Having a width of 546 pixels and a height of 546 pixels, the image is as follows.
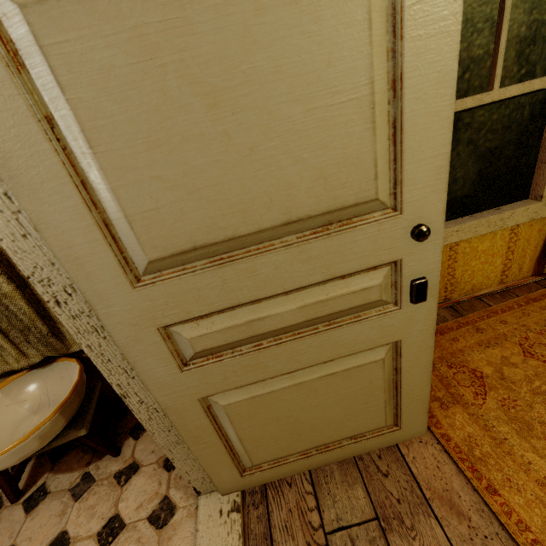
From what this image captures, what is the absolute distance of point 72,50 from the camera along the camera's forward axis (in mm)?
546

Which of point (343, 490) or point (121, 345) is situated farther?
point (343, 490)

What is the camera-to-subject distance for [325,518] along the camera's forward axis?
126 centimetres

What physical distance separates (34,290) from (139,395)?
104cm

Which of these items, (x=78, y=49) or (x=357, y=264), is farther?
(x=357, y=264)

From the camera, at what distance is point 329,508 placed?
1.29 metres

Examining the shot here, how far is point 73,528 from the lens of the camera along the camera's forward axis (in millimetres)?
1461

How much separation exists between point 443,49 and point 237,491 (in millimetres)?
1915

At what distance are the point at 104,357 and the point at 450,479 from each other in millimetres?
1601

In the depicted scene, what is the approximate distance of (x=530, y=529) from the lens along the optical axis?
3.55ft

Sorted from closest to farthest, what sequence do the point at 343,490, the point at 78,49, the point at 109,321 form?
the point at 78,49 → the point at 109,321 → the point at 343,490

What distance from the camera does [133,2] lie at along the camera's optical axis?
20.8 inches

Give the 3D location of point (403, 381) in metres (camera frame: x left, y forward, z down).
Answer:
(-0.57, 1.20, 0.48)

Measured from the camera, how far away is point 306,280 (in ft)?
2.89

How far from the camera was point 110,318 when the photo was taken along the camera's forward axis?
0.84 metres

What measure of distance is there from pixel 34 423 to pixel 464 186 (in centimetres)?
316

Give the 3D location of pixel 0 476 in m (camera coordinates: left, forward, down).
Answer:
(1.54, 1.54, 1.15)

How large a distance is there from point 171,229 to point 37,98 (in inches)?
14.8

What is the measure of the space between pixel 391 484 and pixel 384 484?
0.03 m

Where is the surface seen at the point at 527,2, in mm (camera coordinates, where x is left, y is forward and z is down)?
(-1337, 1434, -1418)

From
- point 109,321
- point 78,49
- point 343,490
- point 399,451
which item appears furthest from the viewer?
point 399,451

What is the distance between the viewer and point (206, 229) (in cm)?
75

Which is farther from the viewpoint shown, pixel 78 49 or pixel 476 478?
pixel 476 478
